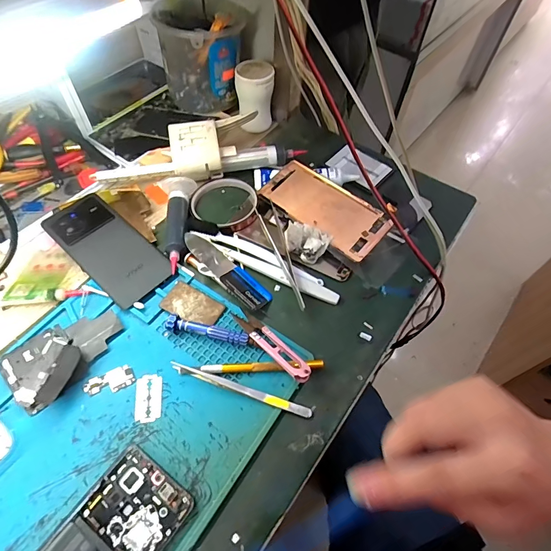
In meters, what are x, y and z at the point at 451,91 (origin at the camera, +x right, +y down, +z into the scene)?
(1.029, -1.076, 2.147)

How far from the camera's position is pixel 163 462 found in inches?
12.21

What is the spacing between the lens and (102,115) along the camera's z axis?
0.567 m

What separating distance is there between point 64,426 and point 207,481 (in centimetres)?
13.7

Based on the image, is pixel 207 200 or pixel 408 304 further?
pixel 207 200

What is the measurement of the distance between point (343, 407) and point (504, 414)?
0.481 ft

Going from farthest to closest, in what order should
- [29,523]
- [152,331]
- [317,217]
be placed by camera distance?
[317,217] > [152,331] > [29,523]

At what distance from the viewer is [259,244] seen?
430 millimetres

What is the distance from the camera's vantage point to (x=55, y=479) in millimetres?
302

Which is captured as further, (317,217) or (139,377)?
(317,217)

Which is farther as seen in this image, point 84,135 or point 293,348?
point 84,135

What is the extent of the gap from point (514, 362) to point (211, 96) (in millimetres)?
1515

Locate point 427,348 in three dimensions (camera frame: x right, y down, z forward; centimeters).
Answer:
(48.5, 23.5, 117.8)

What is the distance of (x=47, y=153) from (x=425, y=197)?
495 mm

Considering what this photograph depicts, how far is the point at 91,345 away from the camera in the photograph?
0.358 m

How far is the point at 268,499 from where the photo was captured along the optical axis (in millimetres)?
299

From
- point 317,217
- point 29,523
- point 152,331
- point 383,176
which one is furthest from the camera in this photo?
point 383,176

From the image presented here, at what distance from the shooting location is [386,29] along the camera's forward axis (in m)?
0.991

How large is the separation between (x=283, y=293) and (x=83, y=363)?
0.689ft

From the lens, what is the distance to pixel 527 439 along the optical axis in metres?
0.207

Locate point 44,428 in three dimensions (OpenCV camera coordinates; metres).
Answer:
(-0.202, 0.134, 0.323)

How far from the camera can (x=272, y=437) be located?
0.326 metres

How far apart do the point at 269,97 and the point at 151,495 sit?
1.658 ft
